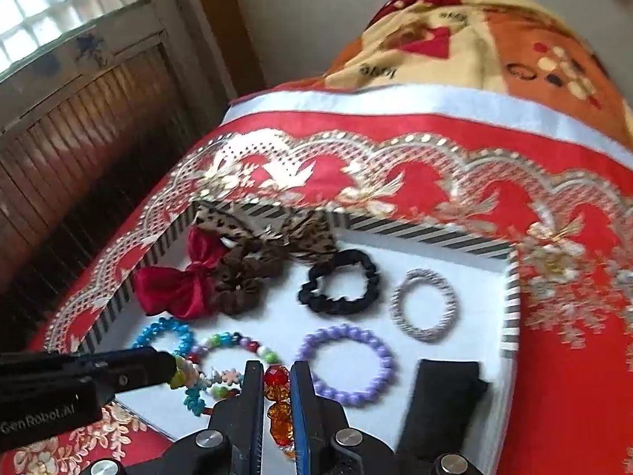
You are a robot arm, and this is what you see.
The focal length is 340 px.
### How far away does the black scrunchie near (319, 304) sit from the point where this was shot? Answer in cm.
Around 26.8 centimetres.

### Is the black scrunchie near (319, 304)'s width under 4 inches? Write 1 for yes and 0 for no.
1

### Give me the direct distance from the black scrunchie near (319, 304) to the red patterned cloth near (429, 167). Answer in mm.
205 millimetres

